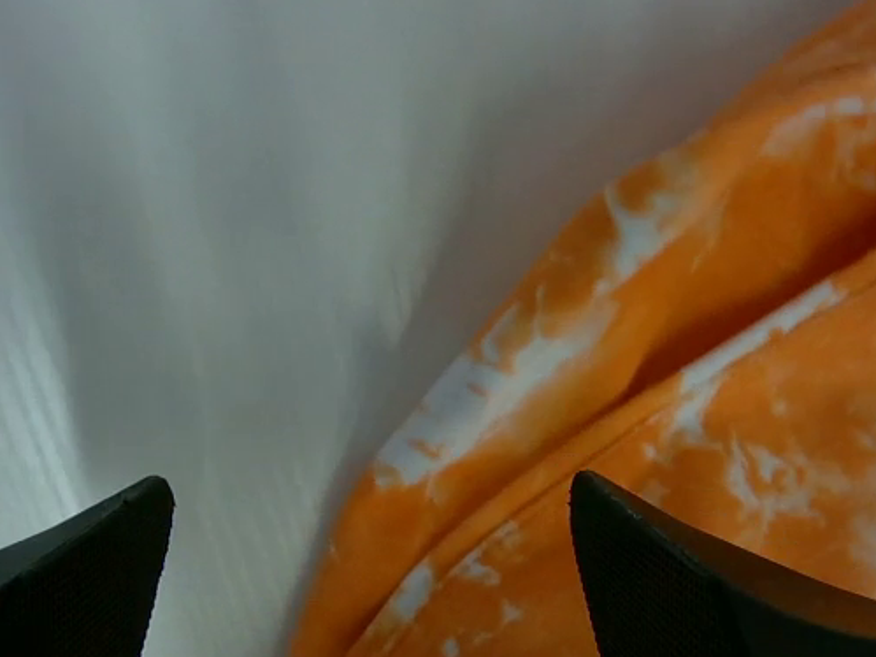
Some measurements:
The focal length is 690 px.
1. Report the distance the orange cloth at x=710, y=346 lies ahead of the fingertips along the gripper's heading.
Looks like 5.7 centimetres.
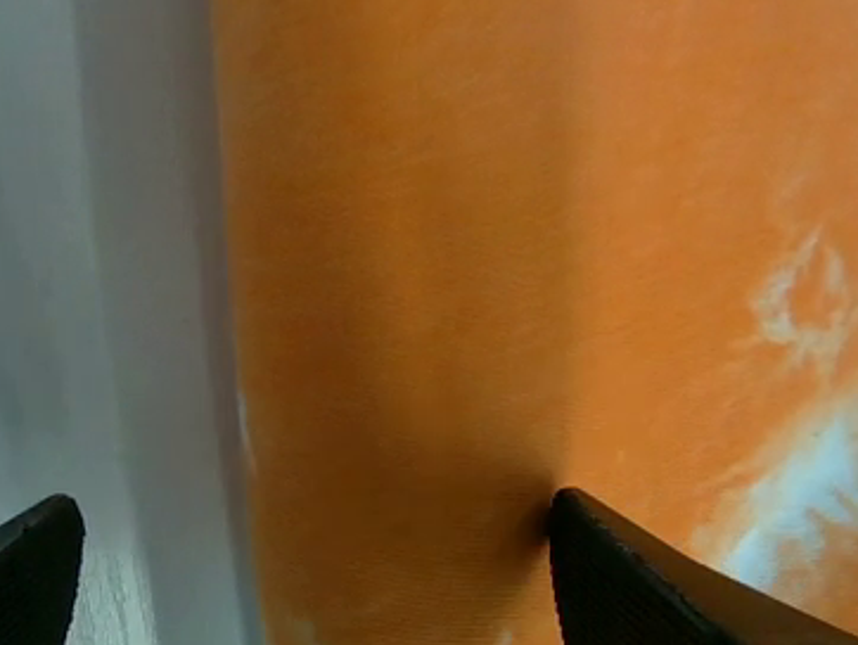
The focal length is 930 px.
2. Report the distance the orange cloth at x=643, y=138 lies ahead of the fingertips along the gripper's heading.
Looks like 3.9 centimetres.
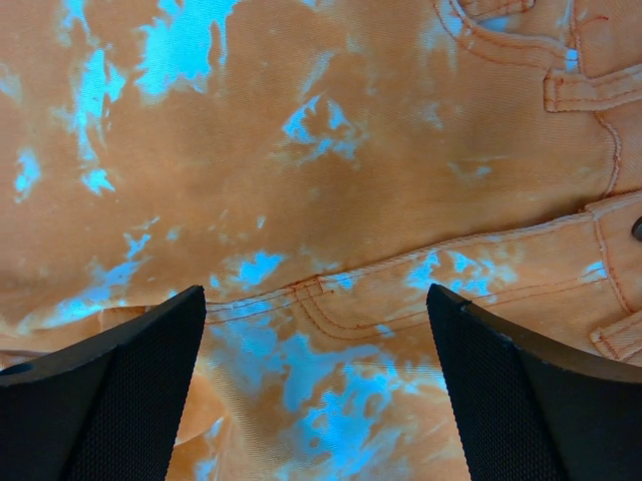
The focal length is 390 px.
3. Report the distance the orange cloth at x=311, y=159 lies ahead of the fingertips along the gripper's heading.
Looks like 6.5 centimetres.
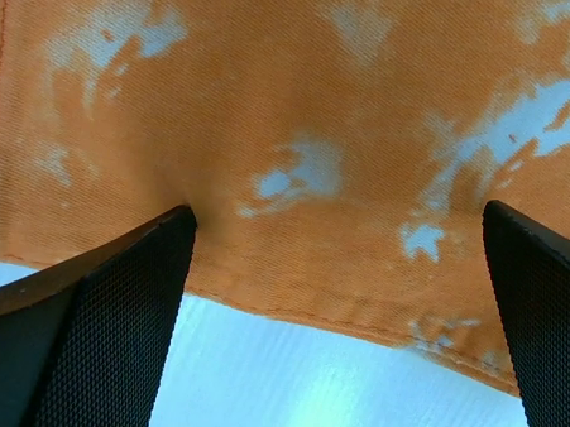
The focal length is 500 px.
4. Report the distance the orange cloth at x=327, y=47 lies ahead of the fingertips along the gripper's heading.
Looks like 2.7 centimetres.
